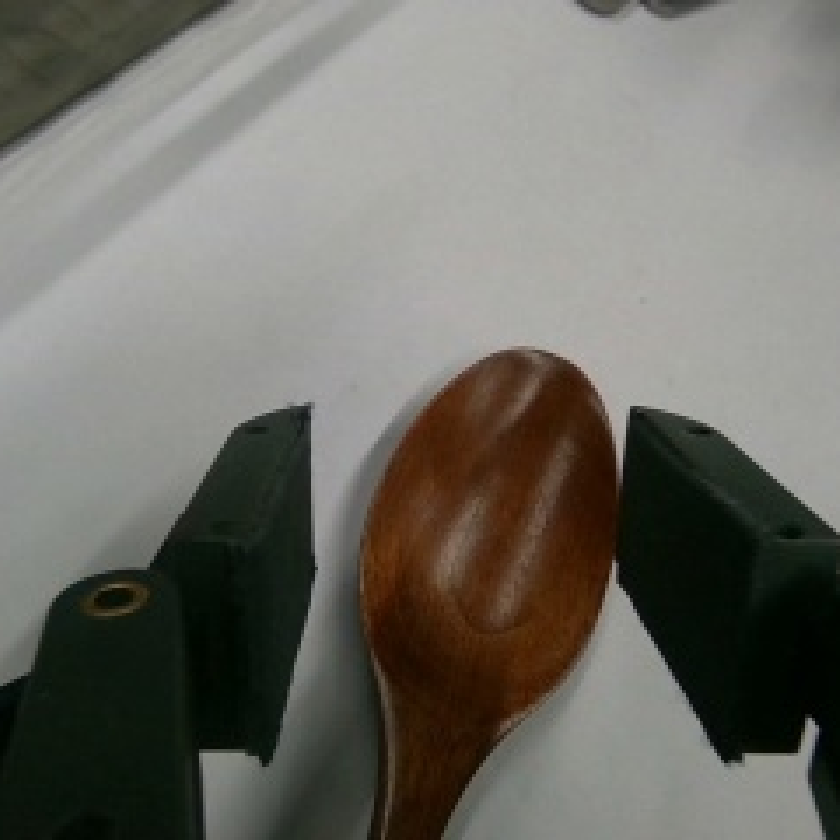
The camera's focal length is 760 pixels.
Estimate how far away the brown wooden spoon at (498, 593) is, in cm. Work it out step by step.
Real span ≈ 3.6 cm
Endpoints: (362, 593), (603, 593)
Span in the image = 603 - 362 = 241 px
Distance from the camera = focal length * real span / span in the image = 760 * 3.6 / 241 = 11.4 cm
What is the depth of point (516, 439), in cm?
12.1
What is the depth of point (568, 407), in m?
0.13
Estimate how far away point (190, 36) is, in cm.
18.9
